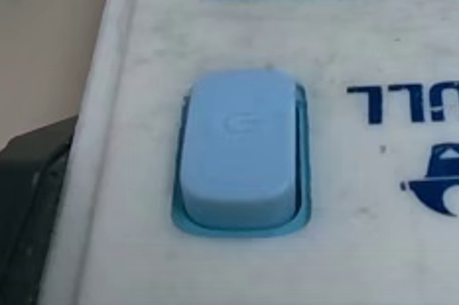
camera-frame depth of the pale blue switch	2.8 inches
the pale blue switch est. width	0.4 inches
